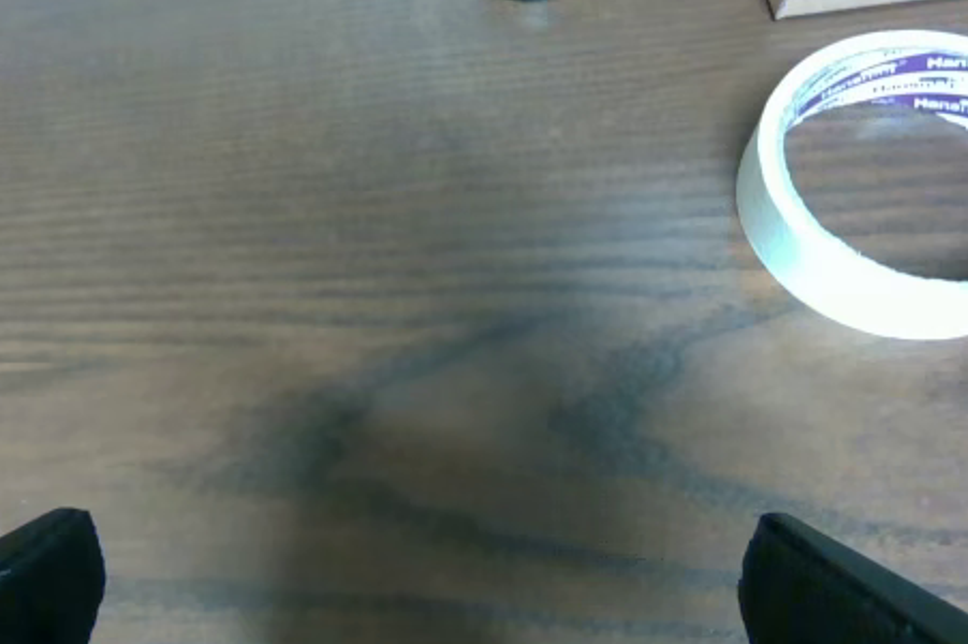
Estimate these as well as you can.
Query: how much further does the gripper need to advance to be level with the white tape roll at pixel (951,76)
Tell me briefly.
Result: 5.7 in in the pointing direction.
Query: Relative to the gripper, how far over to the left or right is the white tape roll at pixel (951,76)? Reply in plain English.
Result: 6.3 in to the right to line up with the white tape roll at pixel (951,76).
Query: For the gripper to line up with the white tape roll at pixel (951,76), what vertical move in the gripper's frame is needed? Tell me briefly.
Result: Estimate: 1.7 in up.
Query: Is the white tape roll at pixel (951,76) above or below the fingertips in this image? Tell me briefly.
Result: The white tape roll at pixel (951,76) appears above the fingertips in the image.
